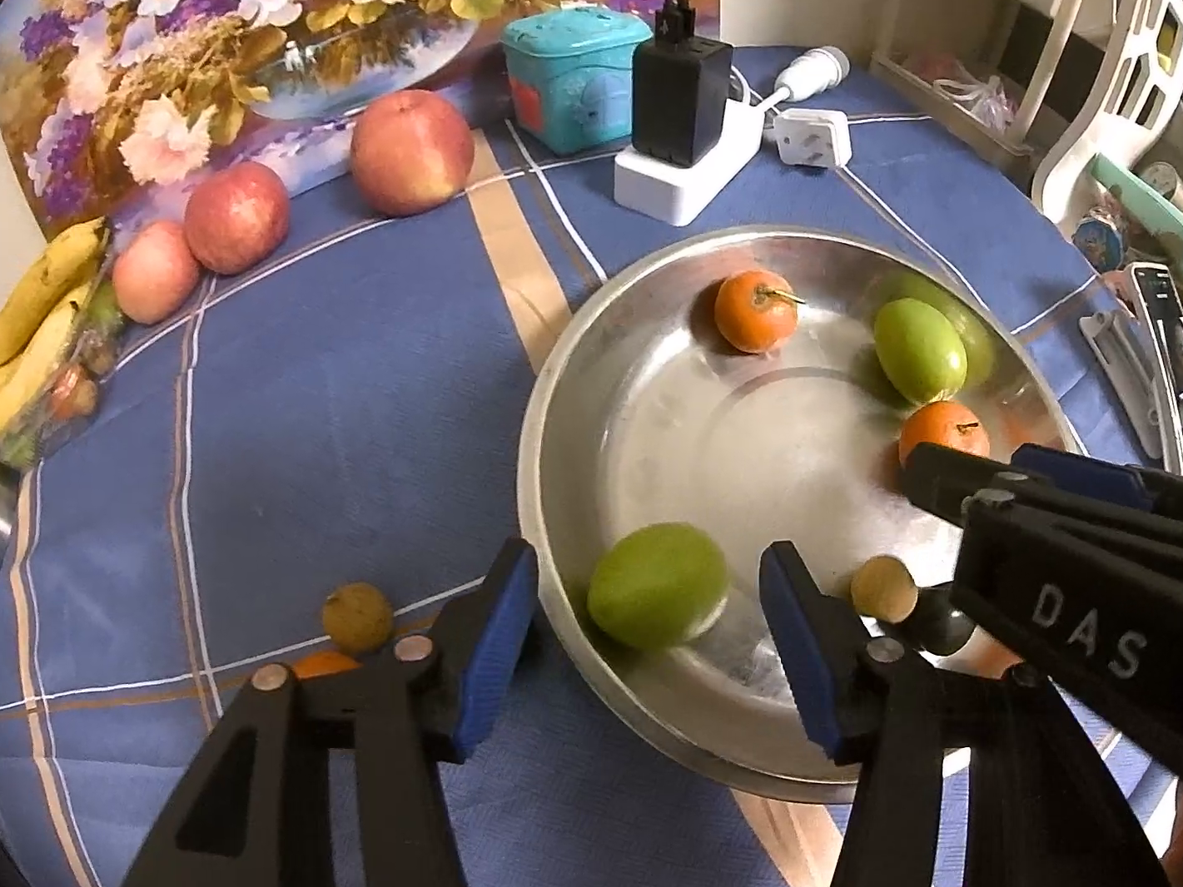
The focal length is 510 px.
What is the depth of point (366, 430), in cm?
19.8
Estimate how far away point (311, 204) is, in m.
0.28
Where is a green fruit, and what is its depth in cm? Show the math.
Position in the image: (658, 585)
Endpoints: (606, 635), (714, 540)
Size in the image = √((714 − 606)² + (635 − 540)²) = 144 px
Physical size ≈ 4.1 cm
Distance from the camera = focal length × physical size / size in the image = 510 × 4.1 / 144 = 14.5 cm
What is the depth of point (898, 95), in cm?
40.3
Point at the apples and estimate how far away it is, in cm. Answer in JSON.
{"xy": [413, 152], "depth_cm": 23.3}
